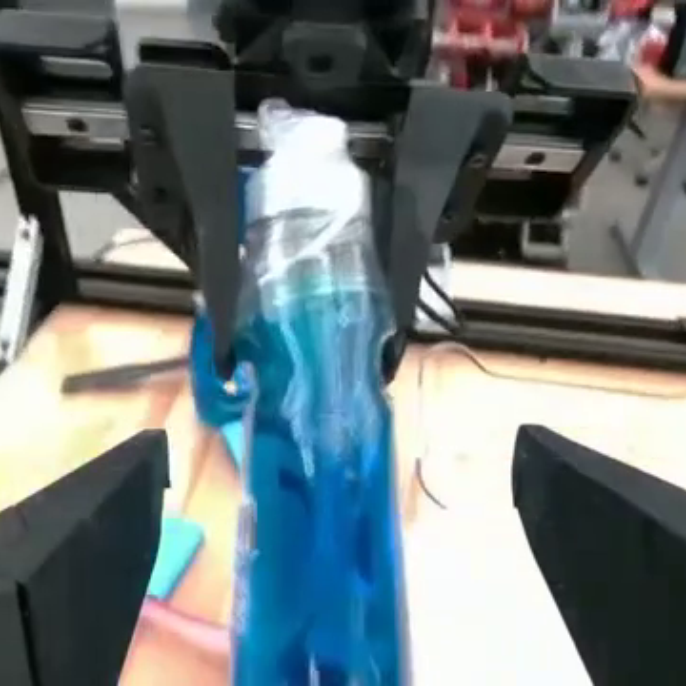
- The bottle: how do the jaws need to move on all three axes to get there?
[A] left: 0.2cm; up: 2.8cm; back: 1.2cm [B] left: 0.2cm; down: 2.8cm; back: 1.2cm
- [B]
